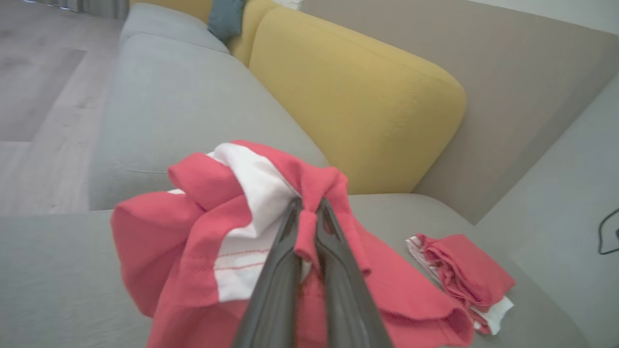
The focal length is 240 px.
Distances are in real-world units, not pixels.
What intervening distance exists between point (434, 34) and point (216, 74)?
80.5 centimetres

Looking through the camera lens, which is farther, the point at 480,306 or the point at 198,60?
the point at 198,60

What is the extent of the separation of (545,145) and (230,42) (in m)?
1.728

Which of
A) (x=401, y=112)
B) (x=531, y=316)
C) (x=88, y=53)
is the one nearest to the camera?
(x=531, y=316)

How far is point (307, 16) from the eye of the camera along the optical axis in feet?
3.560

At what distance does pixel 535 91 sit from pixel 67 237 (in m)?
0.985

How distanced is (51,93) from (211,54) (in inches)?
30.30

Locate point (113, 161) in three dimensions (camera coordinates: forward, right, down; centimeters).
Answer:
(42.9, -35.9, -2.3)

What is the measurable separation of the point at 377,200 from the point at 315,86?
489mm

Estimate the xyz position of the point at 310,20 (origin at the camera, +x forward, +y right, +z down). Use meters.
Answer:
(1.006, 0.004, -0.638)

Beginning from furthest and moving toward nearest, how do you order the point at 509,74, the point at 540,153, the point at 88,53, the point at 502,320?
the point at 88,53 → the point at 540,153 → the point at 509,74 → the point at 502,320

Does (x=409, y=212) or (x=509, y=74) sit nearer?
(x=409, y=212)

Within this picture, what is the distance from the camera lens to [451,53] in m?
0.793

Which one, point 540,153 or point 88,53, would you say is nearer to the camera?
point 540,153

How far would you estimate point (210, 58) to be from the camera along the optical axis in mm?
1088

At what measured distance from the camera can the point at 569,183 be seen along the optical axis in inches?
27.59

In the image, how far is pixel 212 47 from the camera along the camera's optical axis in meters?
1.341

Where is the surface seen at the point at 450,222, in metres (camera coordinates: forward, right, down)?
(0.609, 0.367, 0.127)

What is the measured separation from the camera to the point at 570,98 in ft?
1.848

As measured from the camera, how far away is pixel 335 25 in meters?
0.938

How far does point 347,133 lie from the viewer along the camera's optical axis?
2.374 feet

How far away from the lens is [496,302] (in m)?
0.350

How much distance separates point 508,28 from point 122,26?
3.196 metres
